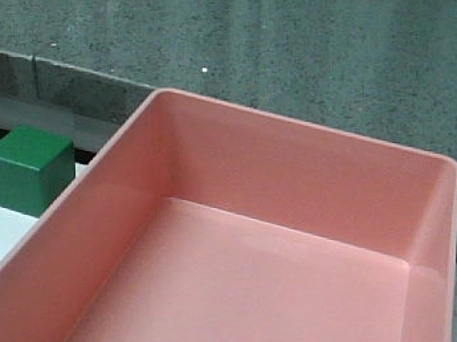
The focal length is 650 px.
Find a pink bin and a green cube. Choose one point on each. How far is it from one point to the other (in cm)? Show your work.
Pink bin: pixel (229, 232), depth ≈ 53.4 cm
Green cube: pixel (29, 166), depth ≈ 50.0 cm
Difference across the image ≈ 15.9 cm
Depth difference = 53.4 - 50.0 = 3.4 cm
Distance = sqrt(difference across the image^2 + depth difference^2) = sqrt(15.9^2 + 3.4^2) = 16.3 cm
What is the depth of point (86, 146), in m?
0.58
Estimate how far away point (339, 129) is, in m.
0.51
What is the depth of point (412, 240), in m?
0.52
